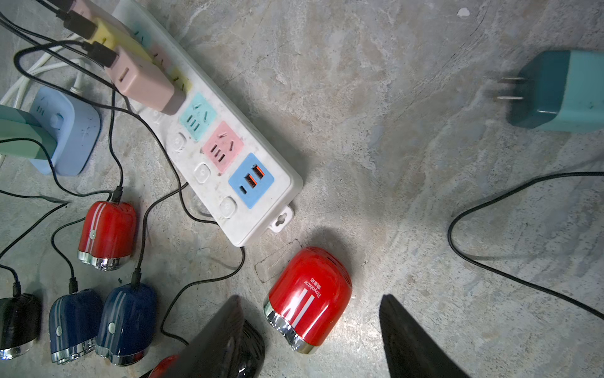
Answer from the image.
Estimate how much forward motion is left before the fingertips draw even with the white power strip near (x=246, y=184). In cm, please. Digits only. 10.2
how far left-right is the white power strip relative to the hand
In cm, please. left by 5.4
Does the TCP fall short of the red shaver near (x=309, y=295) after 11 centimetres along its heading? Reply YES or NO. NO
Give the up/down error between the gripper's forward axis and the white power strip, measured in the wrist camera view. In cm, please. up by 0.8
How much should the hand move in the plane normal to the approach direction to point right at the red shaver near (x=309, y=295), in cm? right by 0.1 / down by 5.5
